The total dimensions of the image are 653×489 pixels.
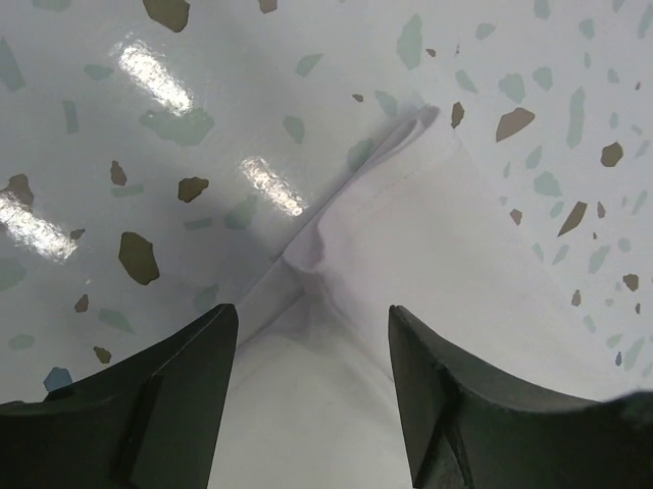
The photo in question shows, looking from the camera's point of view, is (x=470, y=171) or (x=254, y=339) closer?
(x=254, y=339)

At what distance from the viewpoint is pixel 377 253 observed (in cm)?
18.7

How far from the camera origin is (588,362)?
0.865 feet

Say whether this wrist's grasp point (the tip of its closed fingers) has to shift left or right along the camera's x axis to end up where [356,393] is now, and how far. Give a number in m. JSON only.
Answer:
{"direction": "right", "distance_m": 0.020}

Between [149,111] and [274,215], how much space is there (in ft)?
0.197

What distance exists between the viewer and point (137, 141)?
5.59 inches

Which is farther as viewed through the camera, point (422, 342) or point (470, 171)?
point (470, 171)

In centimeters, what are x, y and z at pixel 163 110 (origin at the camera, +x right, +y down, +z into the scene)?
(-6.1, -5.0, 14.3)

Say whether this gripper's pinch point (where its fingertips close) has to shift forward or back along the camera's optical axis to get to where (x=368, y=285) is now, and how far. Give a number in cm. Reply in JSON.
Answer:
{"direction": "forward", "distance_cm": 4.1}

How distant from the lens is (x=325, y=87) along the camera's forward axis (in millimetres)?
163

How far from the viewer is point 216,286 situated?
16.3 cm

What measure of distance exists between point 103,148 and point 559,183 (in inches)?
8.84

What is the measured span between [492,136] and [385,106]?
6.2 centimetres

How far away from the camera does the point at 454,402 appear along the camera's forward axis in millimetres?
72

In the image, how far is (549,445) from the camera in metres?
0.047

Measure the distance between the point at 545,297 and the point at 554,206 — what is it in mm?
55

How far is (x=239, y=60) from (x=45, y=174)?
79 millimetres

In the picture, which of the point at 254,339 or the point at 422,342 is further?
the point at 254,339

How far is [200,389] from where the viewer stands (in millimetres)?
106

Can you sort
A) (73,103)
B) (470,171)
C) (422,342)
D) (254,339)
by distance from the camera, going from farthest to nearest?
1. (470,171)
2. (254,339)
3. (73,103)
4. (422,342)

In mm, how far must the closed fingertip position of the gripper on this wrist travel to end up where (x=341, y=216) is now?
47

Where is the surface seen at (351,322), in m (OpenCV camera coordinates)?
(0.009, 0.036, 0.189)

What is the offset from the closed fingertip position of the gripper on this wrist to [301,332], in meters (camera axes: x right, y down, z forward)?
(-0.006, 0.014, 0.032)

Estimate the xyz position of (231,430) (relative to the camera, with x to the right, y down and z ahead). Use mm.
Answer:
(-46, 82, 177)

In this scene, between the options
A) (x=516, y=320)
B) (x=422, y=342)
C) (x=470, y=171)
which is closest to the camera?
(x=422, y=342)

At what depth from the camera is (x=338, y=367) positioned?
0.192 m

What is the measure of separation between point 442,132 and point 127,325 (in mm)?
159
